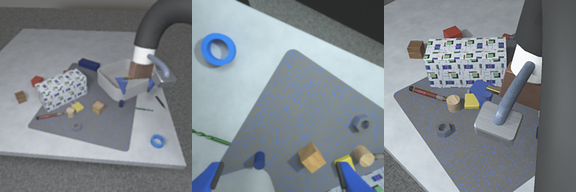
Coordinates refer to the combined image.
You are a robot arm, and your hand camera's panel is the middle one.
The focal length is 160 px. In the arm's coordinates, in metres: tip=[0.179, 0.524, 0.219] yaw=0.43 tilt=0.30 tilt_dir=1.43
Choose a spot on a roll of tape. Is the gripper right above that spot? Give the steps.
Roll of tape: pixel (208, 51)
Going straight down, the gripper lands at: (270, 92)
Offset right in the picture ≈ -0.093 m
Offset up in the picture ≈ 0.075 m
Picture right, in the arm's axes = (cos(yaw), sin(yaw)) = (cos(0.43), sin(0.43)) = (0.909, 0.417)
Picture up, in the arm's axes = (-sin(yaw), cos(yaw)) = (-0.417, 0.909)
Move = offset right · picture right + offset up · picture up = -0.093 · (0.909, 0.417) + 0.075 · (-0.417, 0.909) = (-0.116, 0.029) m
New position = tip + move = (0.179, 0.524) + (-0.116, 0.029) = (0.063, 0.553) m
Distance to move = √((-0.116)² + 0.029²) = 0.120 m
Lined up (within 0.02 m)? 0.120 ≥ 0.02, so no
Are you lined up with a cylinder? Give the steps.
Cylinder: pixel (259, 160)
Going straight down, the gripper lands at: (270, 92)
Offset right in the picture ≈ -0.027 m
Offset up in the picture ≈ -0.122 m
Picture right, in the arm's axes = (cos(yaw), sin(yaw)) = (cos(0.43), sin(0.43)) = (0.909, 0.417)
Picture up, in the arm's axes = (-sin(yaw), cos(yaw)) = (-0.417, 0.909)
Move = offset right · picture right + offset up · picture up = -0.027 · (0.909, 0.417) + (-0.122) · (-0.417, 0.909) = (0.026, -0.122) m
New position = tip + move = (0.179, 0.524) + (0.026, -0.122) = (0.205, 0.402) m
Distance to move = √(0.026² + (-0.122)²) = 0.125 m
Lined up (within 0.02 m)? 0.125 ≥ 0.02, so no
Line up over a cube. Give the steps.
Cube: pixel (311, 157)
Going straight down, the gripper lands at: (270, 92)
Offset right in the picture ≈ 0.070 m
Offset up in the picture ≈ -0.122 m
Picture right, in the arm's axes = (cos(yaw), sin(yaw)) = (cos(0.43), sin(0.43)) = (0.909, 0.417)
Picture up, in the arm's axes = (-sin(yaw), cos(yaw)) = (-0.417, 0.909)
Move = offset right · picture right + offset up · picture up = 0.070 · (0.909, 0.417) + (-0.122) · (-0.417, 0.909) = (0.115, -0.082) m
New position = tip + move = (0.179, 0.524) + (0.115, -0.082) = (0.294, 0.442) m
Distance to move = √(0.115² + (-0.082)²) = 0.141 m
Lined up already (within 0.02 m)? 0.141 ≥ 0.02, so no
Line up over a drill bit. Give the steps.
Drill bit: pixel (211, 137)
Going straight down, the gripper lands at: (270, 92)
Offset right in the picture ≈ -0.112 m
Offset up in the picture ≈ -0.079 m
Picture right, in the arm's axes = (cos(yaw), sin(yaw)) = (cos(0.43), sin(0.43)) = (0.909, 0.417)
Picture up, in the arm's axes = (-sin(yaw), cos(yaw)) = (-0.417, 0.909)
Move = offset right · picture right + offset up · picture up = -0.112 · (0.909, 0.417) + (-0.079) · (-0.417, 0.909) = (-0.069, -0.119) m
New position = tip + move = (0.179, 0.524) + (-0.069, -0.119) = (0.110, 0.405) m
Distance to move = √((-0.069)² + (-0.119)²) = 0.138 m
Lined up already (within 0.02 m)? 0.138 ≥ 0.02, so no
